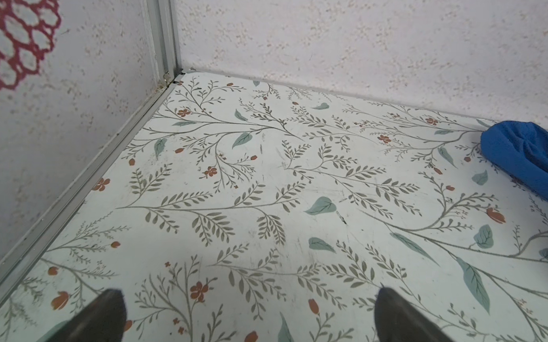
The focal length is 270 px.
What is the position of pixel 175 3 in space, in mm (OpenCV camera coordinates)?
(-152, -240, 381)

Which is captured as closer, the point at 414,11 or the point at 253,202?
the point at 253,202

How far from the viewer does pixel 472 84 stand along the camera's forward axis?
0.399 meters

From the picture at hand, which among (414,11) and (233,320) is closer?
(233,320)

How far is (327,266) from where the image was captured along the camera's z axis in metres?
0.221

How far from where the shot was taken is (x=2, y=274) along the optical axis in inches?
8.39

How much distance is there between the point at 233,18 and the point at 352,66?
193 millimetres

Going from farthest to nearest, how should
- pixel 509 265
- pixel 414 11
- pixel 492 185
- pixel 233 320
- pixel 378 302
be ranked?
1. pixel 414 11
2. pixel 492 185
3. pixel 509 265
4. pixel 233 320
5. pixel 378 302

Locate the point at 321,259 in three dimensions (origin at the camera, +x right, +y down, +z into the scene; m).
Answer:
(0.037, 0.067, 0.224)

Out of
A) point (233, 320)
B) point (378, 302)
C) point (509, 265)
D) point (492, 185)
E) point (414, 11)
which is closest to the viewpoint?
point (378, 302)

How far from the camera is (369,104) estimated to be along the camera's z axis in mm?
377

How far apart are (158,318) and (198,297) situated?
2.8cm

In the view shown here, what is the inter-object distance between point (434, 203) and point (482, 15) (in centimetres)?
24.8

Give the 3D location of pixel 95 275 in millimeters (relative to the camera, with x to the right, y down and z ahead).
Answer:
(-136, 74, 199)

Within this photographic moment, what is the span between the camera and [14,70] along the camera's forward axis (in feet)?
0.694

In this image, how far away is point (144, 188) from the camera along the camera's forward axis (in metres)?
0.253

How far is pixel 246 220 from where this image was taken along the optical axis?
24.1 centimetres

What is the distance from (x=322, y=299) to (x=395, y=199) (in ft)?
0.406

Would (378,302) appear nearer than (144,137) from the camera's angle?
Yes

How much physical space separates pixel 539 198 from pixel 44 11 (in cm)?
51.4

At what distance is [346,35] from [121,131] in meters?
0.336

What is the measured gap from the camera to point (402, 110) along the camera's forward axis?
1.225 feet

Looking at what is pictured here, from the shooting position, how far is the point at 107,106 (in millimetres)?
327
